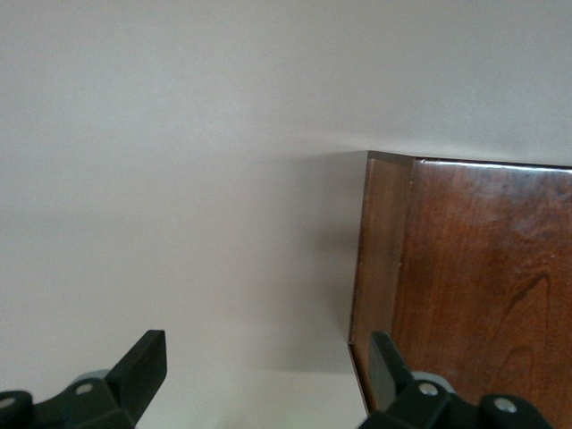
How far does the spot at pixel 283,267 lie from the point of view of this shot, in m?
Roughly 0.60 meters
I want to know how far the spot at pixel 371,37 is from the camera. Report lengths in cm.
Roughly 52 centimeters
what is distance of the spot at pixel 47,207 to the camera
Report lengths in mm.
Roughly 580 millimeters
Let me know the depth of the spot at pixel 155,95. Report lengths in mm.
Roughly 538 millimeters
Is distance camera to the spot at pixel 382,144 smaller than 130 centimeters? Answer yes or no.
Yes
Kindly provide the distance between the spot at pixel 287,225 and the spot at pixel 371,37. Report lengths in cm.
Roughly 32 centimeters
